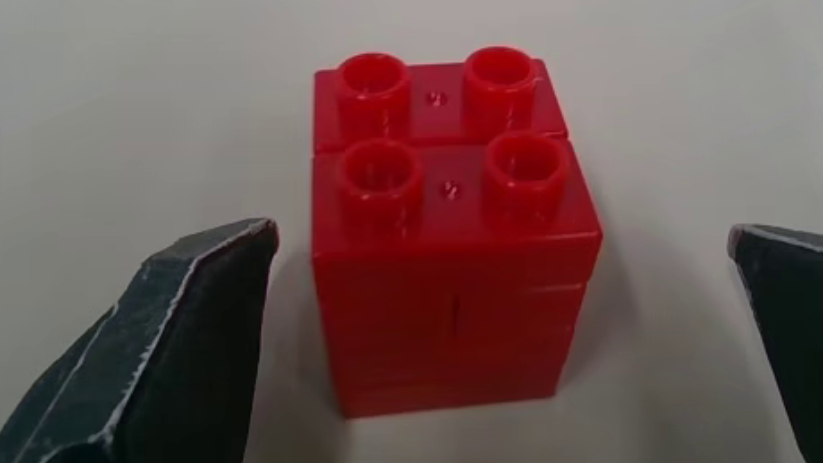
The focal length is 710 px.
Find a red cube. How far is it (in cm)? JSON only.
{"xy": [453, 256], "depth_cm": 8.1}
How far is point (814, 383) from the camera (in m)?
0.08
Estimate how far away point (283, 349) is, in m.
0.11
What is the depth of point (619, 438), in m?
0.10
